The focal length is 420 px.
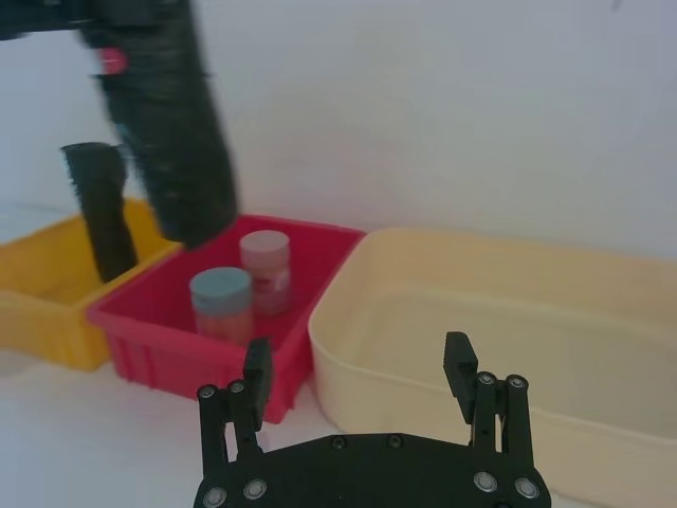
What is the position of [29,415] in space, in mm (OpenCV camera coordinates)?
(-237, 125, 321)

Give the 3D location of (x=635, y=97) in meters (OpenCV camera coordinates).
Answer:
(0.256, -0.133, 0.351)

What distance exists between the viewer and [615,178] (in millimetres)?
380

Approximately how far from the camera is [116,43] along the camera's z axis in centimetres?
14.5

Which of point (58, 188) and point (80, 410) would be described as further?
point (58, 188)

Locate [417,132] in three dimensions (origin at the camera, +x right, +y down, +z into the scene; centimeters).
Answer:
(8.6, -12.5, 42.9)

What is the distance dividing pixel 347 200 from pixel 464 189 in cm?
13.3

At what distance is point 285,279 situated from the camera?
1.314 feet

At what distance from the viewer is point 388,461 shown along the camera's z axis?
105mm

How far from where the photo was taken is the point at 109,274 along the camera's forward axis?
44.4 centimetres

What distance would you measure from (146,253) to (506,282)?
0.41 m

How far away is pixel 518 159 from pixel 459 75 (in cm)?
9.9

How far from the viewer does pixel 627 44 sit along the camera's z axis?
338mm

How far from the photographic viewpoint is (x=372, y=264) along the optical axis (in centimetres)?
43.1

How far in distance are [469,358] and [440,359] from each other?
21.3 centimetres

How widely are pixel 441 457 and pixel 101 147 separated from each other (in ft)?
1.38

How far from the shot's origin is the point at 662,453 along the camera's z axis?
0.22 metres

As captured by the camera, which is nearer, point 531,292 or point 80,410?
point 80,410

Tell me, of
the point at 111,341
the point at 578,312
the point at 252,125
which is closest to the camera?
the point at 111,341

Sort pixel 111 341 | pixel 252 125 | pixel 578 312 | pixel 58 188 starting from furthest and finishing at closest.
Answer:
pixel 58 188 > pixel 252 125 > pixel 578 312 > pixel 111 341

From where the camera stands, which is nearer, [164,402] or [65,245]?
[164,402]

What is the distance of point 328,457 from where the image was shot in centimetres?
10.7

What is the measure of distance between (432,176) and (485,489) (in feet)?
1.23
